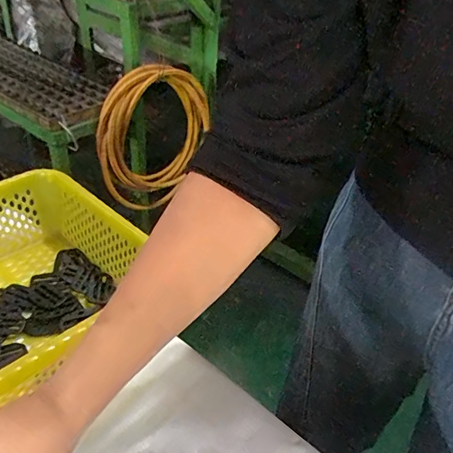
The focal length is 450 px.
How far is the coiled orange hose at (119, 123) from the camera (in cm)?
122.3
